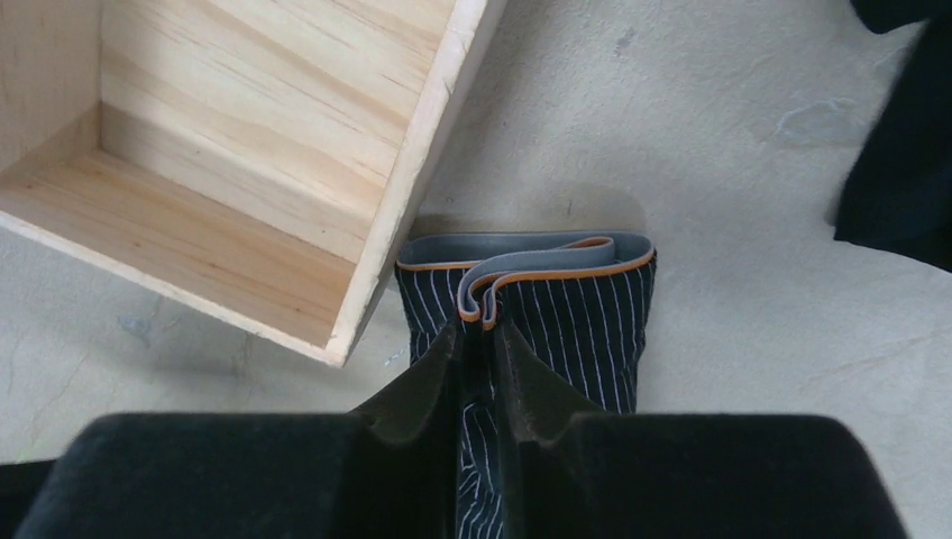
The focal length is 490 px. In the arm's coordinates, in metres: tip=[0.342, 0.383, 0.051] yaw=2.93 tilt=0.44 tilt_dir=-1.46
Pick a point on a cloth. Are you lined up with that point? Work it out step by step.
Cloth: at (894, 218)
Spot straight below the gripper: (494, 275)
Gap right in the picture ≈ 0.116 m
Gap up in the picture ≈ 0.035 m
Picture right, in the arm's axes = (cos(yaw), sin(yaw)) = (cos(2.93), sin(2.93)) = (-0.978, 0.210)
Picture up, in the arm's axes = (-sin(yaw), cos(yaw)) = (-0.210, -0.978)
Move = gap right * picture right + gap up * picture up = 0.116 * (-0.978, 0.210) + 0.035 * (-0.210, -0.978) = (-0.121, -0.010) m
Goal = tip + move = (0.342, 0.383) + (-0.121, -0.010) = (0.221, 0.373) m
Length of the move = sqrt((-0.121)^2 + (-0.010)^2) = 0.121 m
Lined up (within 0.02 m)? 0.121 >= 0.02, so no
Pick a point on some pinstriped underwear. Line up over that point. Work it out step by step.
Pinstriped underwear: at (566, 281)
Spot straight below the gripper: (494, 275)
Gap right in the picture ≈ 0.026 m
Gap up in the picture ≈ 0.014 m
Picture right, in the arm's axes = (cos(yaw), sin(yaw)) = (cos(2.93), sin(2.93)) = (-0.978, 0.210)
Picture up, in the arm's axes = (-sin(yaw), cos(yaw)) = (-0.210, -0.978)
Move = gap right * picture right + gap up * picture up = 0.026 * (-0.978, 0.210) + 0.014 * (-0.210, -0.978) = (-0.028, -0.008) m
Goal = tip + move = (0.342, 0.383) + (-0.028, -0.008) = (0.314, 0.375) m
Length of the move = sqrt((-0.028)^2 + (-0.008)^2) = 0.029 m
Lined up to begin with (within 0.02 m)? 0.029 >= 0.02, so no
